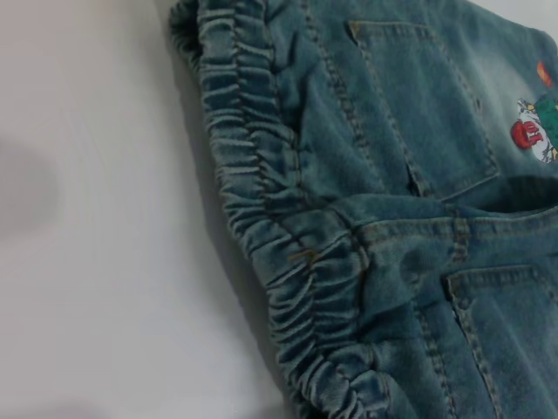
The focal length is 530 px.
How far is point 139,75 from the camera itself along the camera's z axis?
261 millimetres

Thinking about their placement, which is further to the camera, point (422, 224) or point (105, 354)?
point (422, 224)

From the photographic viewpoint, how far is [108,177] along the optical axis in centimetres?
23.3

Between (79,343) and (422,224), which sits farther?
(422,224)

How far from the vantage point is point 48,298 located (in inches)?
7.92

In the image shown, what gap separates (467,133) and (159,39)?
251mm

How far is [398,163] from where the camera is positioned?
34.4 centimetres

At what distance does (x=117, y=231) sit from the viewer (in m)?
0.227

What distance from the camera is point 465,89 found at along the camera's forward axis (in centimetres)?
43.4

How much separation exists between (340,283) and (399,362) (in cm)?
5.7

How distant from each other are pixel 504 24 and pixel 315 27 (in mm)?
302

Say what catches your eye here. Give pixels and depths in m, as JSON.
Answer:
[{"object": "waistband", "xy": [289, 254], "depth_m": 0.250}]

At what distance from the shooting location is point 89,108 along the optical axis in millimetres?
238

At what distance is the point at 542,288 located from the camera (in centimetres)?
38.6

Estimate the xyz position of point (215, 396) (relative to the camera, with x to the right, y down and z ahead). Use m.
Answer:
(-0.025, 0.078, 0.228)

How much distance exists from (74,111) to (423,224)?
18.7 cm

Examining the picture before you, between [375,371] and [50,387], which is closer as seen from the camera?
[50,387]

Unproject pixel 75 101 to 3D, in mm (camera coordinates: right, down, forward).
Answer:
(-87, -49, 235)
